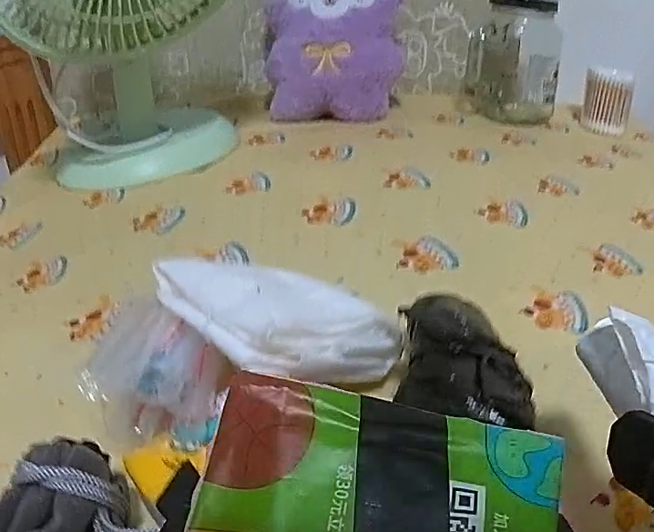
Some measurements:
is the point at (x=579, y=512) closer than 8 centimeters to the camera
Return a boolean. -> False
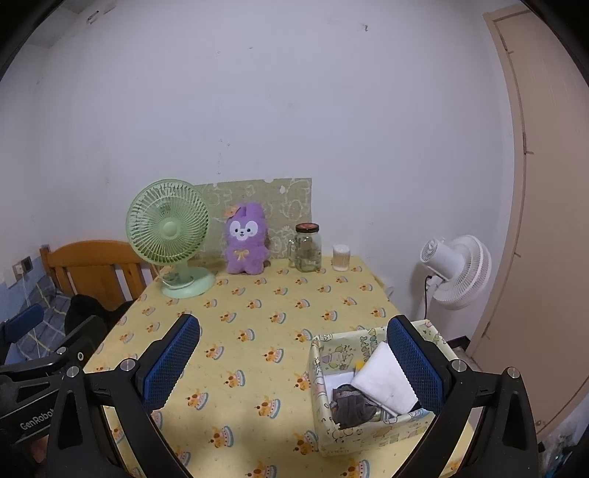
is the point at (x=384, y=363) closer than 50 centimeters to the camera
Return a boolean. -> True
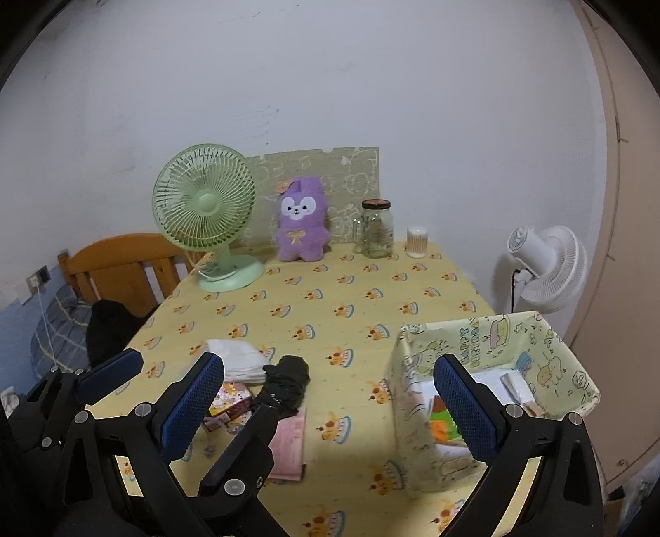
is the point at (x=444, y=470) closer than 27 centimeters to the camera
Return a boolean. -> True
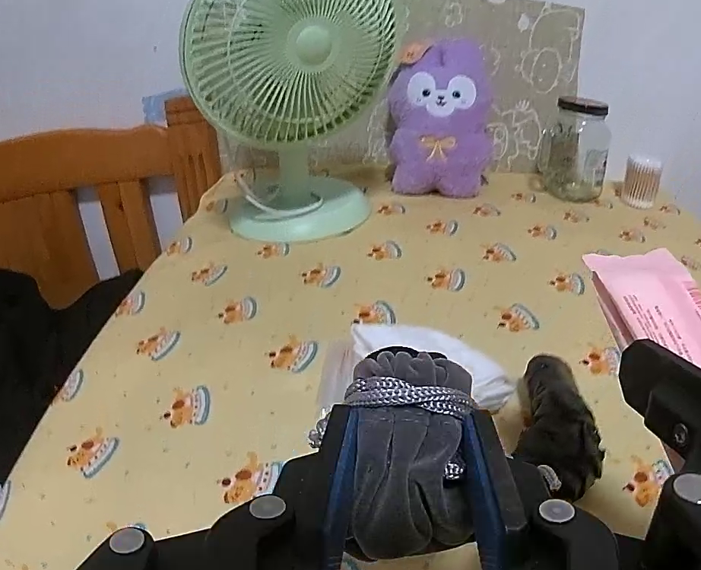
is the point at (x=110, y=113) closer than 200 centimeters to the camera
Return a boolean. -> True
